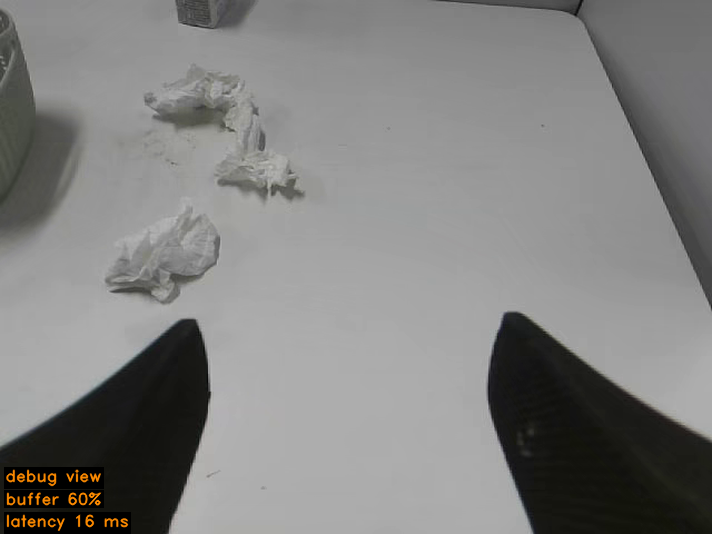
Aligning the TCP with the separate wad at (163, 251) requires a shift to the left.
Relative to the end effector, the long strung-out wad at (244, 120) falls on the left.
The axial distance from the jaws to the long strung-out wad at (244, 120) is 36cm.
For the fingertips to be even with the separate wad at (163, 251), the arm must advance 22cm.
